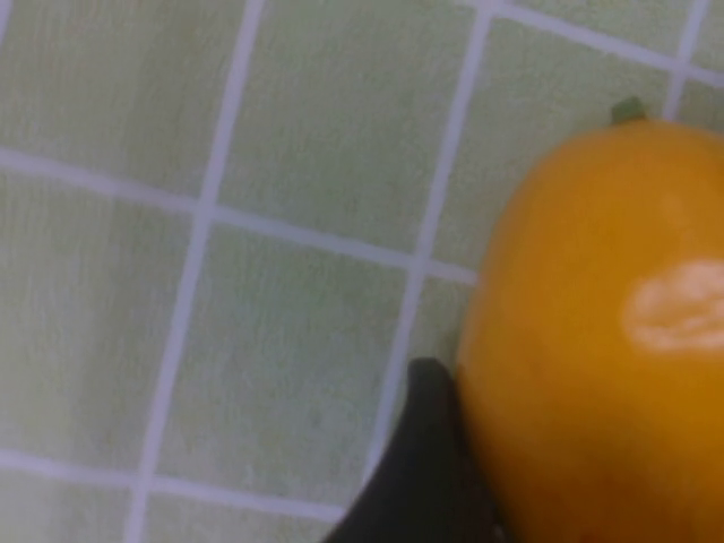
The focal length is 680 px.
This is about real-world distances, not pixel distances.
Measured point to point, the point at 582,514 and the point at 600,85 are 3.9 inches apart.
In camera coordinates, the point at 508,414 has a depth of 3.8 inches.
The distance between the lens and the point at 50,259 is 5.3 inches.
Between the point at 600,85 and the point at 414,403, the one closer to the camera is the point at 414,403.
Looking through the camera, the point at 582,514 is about 3.6 inches away.
